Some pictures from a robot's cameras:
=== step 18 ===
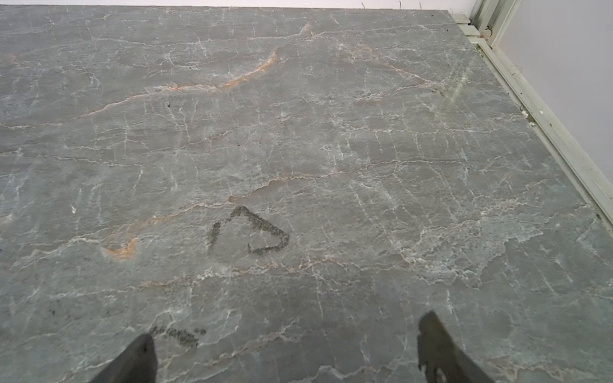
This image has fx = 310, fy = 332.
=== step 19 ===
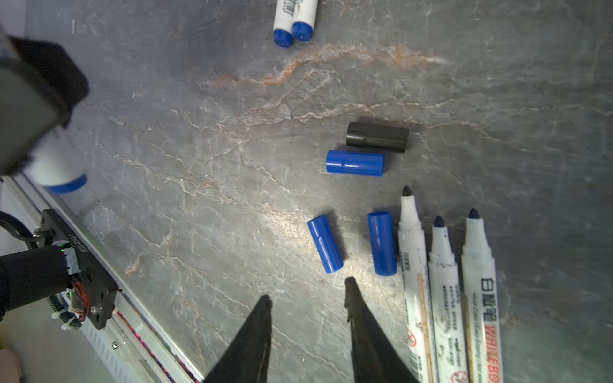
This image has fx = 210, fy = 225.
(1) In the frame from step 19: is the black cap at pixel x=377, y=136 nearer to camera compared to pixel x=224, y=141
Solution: Yep.
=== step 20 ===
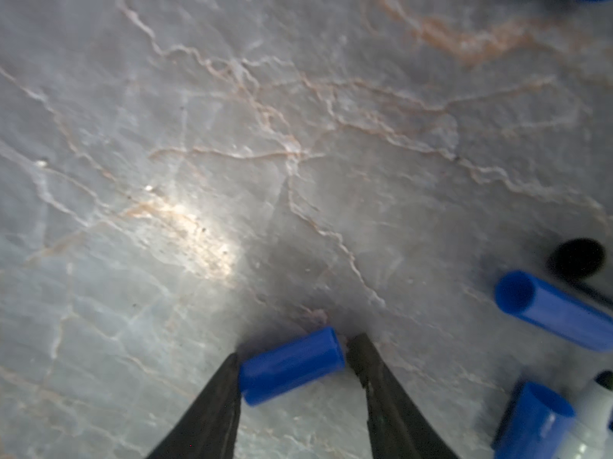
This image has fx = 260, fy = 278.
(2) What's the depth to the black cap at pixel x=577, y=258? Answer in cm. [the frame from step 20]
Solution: Roughly 8.1 centimetres.
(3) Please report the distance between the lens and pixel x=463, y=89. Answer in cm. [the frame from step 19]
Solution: Roughly 11.4 centimetres.
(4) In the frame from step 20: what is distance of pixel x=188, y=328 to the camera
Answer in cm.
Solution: Roughly 9.4 centimetres.
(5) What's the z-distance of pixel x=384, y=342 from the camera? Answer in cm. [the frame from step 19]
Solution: Roughly 6.5 centimetres.
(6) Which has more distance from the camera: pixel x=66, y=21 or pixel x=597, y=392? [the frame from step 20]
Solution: Pixel x=597, y=392.
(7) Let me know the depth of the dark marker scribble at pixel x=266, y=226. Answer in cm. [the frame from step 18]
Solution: Roughly 19.6 centimetres.
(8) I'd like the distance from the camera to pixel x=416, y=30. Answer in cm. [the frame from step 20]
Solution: Roughly 7.2 centimetres.
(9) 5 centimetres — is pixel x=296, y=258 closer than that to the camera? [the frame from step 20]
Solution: Nope.
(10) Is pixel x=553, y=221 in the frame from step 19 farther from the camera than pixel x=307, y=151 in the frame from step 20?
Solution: Yep.
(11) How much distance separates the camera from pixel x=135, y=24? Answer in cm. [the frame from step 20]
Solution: Roughly 7.1 centimetres.
